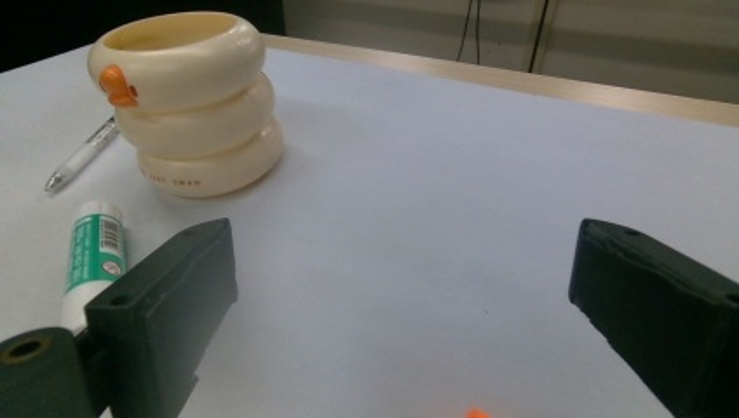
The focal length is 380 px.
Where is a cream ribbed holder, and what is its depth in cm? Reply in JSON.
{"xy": [175, 65], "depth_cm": 20.1}
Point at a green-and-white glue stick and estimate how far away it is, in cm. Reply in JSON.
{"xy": [96, 269], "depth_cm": 18.5}
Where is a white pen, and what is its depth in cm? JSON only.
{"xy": [68, 169], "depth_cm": 28.5}
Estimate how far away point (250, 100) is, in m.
0.238
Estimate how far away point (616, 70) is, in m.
1.254
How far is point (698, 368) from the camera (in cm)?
6.3
